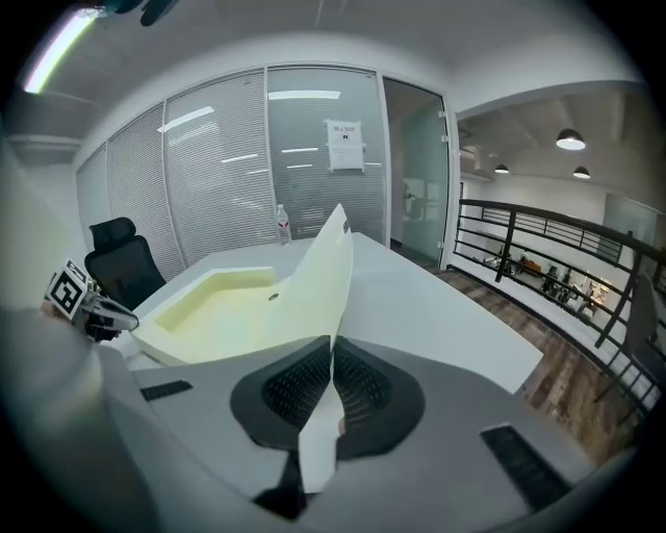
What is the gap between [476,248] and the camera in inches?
69.84

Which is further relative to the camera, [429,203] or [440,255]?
[440,255]

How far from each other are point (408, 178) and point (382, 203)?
931mm

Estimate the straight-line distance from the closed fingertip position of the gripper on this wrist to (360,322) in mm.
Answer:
203

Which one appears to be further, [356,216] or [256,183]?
[356,216]

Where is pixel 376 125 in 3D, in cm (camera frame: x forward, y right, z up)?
(118.4, 40.5, 131.1)

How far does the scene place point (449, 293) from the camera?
0.341m

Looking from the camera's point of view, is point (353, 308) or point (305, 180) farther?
point (305, 180)

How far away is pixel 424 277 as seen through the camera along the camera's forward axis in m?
0.426

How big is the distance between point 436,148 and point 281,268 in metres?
2.161

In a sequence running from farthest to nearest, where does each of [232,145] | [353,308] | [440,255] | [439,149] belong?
[440,255]
[439,149]
[232,145]
[353,308]

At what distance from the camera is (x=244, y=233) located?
4.358ft

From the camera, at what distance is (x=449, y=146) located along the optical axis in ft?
4.517

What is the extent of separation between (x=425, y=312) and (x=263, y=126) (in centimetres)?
167.5

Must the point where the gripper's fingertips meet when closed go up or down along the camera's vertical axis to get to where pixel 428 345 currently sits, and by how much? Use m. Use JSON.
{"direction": "down", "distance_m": 0.083}

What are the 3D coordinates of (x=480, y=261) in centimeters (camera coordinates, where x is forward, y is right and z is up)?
(172.1, 204.7, 1.7)

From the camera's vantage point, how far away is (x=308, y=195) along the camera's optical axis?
133.4 cm

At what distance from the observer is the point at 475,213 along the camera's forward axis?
1816 millimetres

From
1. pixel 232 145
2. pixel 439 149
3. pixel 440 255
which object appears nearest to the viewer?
pixel 232 145

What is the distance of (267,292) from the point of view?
1.351 feet

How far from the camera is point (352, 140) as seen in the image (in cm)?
121.0

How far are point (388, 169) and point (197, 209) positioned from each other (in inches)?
73.57

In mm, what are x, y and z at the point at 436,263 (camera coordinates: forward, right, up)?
(2015, 1474, -12)

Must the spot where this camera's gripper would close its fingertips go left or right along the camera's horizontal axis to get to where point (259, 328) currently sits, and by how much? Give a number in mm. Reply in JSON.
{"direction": "left", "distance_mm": 140}

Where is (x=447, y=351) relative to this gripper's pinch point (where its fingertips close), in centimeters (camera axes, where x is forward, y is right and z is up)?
(9.3, 19.0, -8.9)

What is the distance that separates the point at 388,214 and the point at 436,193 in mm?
787

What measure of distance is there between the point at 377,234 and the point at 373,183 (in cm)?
51.8
